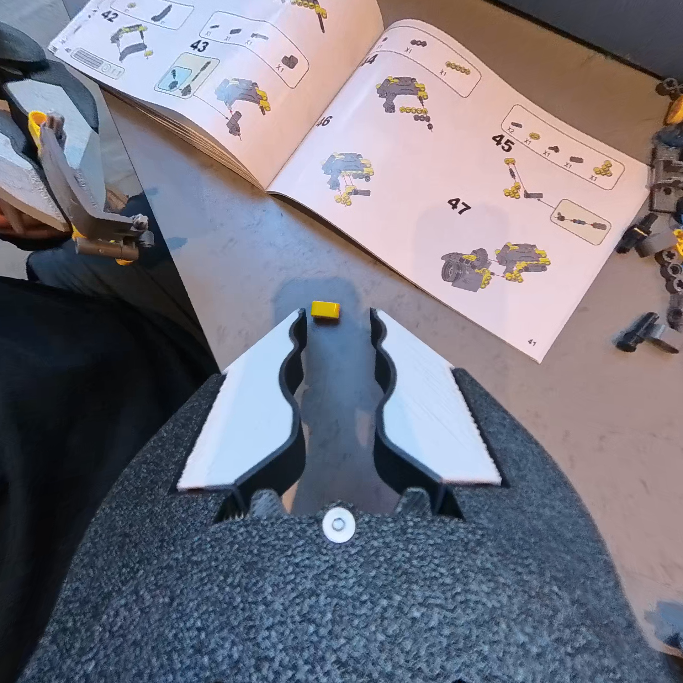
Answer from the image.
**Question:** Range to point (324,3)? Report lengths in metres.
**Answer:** The camera is 0.156 metres from point (324,3).

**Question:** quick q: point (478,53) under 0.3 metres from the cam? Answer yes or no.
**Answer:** yes

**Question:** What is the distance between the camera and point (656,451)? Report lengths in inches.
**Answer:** I'd estimate 5.6 inches.

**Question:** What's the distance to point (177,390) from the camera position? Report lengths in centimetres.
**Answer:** About 22.1 centimetres from the camera.

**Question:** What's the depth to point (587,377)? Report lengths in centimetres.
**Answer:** Somewhere near 14.8 centimetres.

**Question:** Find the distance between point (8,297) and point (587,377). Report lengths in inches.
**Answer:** Around 13.5 inches.

